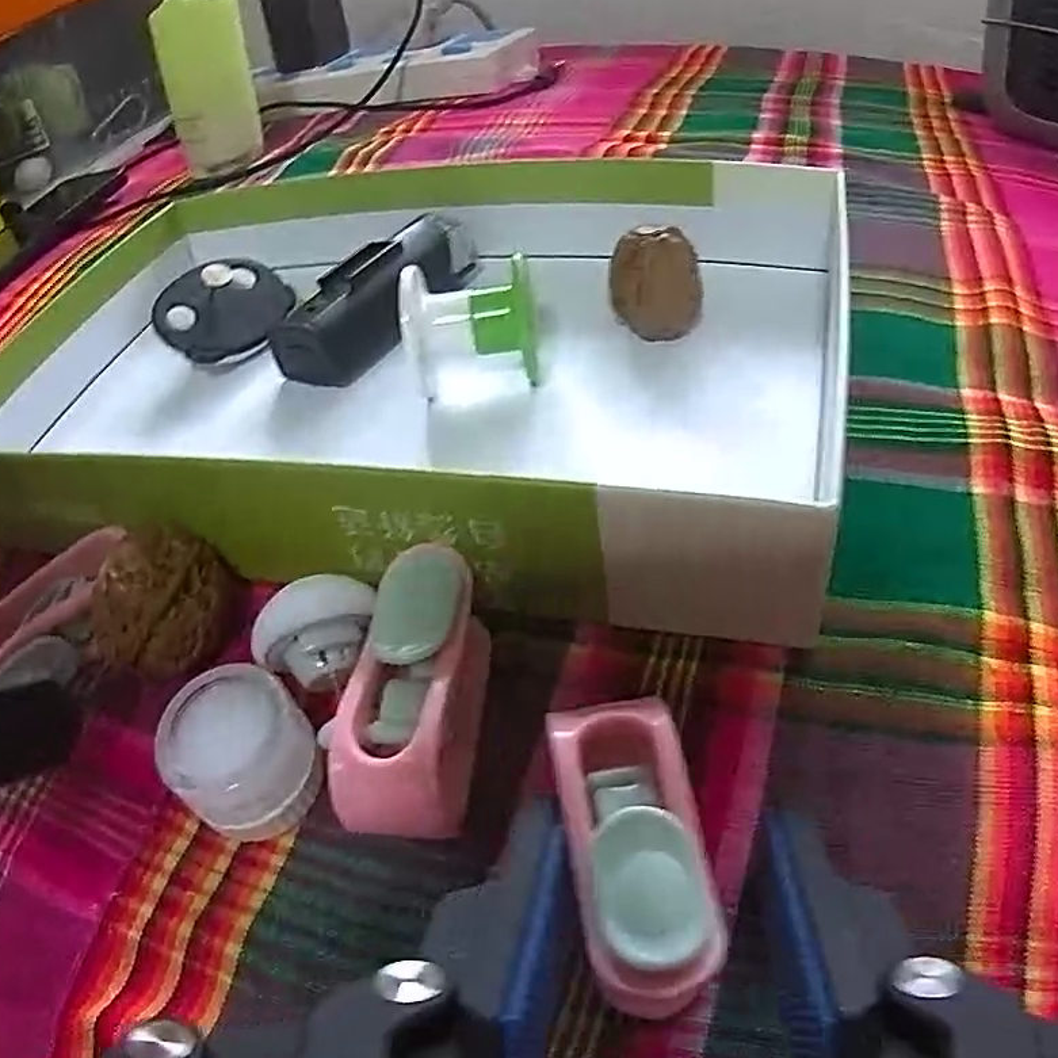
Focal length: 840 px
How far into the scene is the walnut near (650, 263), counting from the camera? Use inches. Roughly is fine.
It's 8 inches away.

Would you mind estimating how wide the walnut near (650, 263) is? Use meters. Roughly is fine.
I'd put it at 0.02 meters.

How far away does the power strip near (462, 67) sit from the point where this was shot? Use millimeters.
I'd say 389 millimeters.

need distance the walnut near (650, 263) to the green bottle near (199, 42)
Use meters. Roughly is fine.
My estimate is 0.33 meters.

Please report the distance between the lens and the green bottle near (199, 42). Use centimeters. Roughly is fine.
About 31 centimeters.

